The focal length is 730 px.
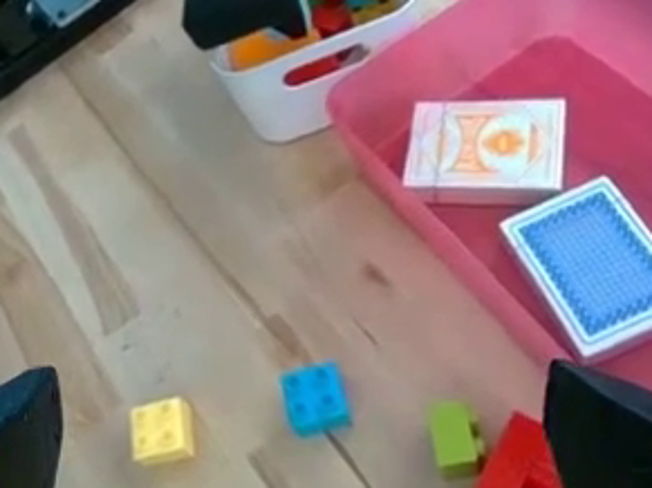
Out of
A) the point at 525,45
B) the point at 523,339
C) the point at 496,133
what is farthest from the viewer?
the point at 525,45

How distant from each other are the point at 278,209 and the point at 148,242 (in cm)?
9.6

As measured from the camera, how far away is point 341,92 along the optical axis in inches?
17.87

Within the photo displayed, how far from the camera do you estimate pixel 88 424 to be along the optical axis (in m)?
0.443

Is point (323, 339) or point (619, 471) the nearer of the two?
point (619, 471)

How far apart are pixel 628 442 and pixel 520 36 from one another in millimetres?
459

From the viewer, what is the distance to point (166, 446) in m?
0.404

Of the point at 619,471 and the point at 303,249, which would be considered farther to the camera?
the point at 303,249

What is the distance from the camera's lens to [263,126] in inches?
19.88

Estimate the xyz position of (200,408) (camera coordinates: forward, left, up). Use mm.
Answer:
(433, 76, -100)

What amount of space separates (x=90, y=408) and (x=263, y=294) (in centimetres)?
13.2

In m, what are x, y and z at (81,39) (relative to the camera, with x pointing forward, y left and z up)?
(0.641, 0.218, 0.182)

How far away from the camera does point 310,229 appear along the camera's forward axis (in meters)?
0.483

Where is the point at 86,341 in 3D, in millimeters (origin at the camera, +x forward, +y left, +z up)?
(476, 161, -65)

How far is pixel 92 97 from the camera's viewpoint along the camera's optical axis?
600mm

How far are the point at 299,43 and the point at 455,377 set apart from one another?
25.0 centimetres

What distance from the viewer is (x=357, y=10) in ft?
1.757

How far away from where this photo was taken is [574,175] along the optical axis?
46.0cm

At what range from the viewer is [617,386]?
9.9 cm

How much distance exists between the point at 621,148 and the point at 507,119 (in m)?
0.069

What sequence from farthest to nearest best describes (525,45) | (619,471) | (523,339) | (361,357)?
(525,45)
(361,357)
(523,339)
(619,471)

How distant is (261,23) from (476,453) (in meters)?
0.244

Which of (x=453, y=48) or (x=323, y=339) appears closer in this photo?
(x=323, y=339)
